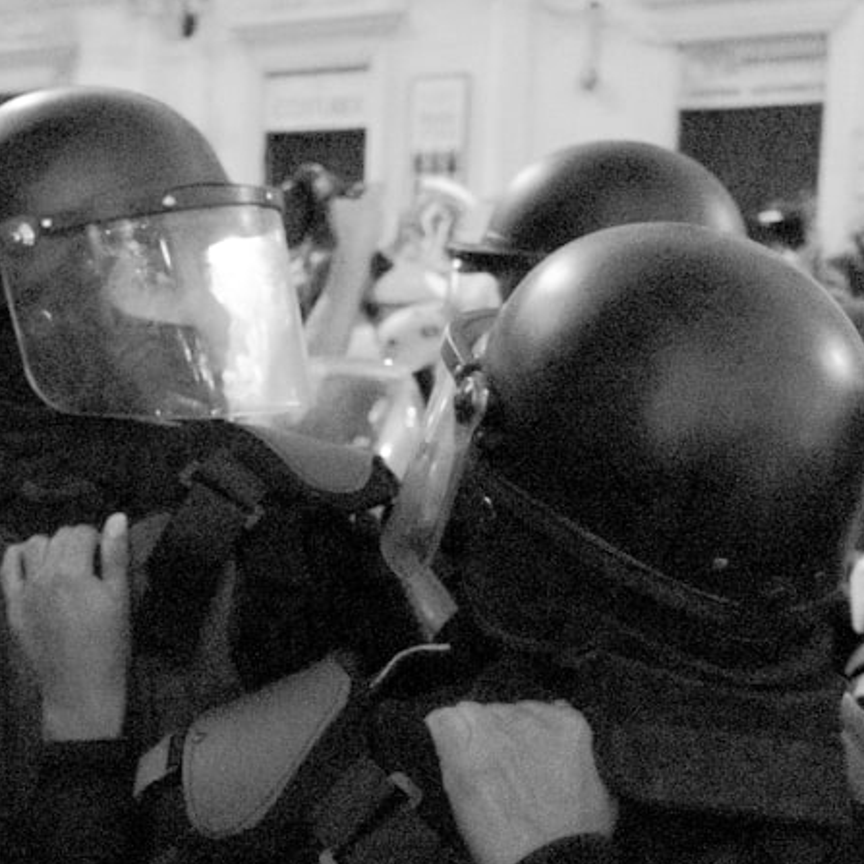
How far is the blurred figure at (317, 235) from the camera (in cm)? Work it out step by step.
Opposite edges: (357, 182), (303, 317)
Physical span ≈ 31.7 cm
Span in the image = √((357 − 303)² + (317 − 182)²) = 145 px
Focal length ≈ 1550 px
Distance = focal length × physical span ÷ span in the image = 1550 × 31.7 ÷ 145 = 338.9 cm
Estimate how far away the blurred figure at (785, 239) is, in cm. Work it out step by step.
Opposite edges: (802, 200), (802, 269)
Physical span ≈ 17.0 cm
Span in the image = 269 − 200 = 69 px
Distance = focal length × physical span ÷ span in the image = 1550 × 17.0 ÷ 69 = 381.9 cm
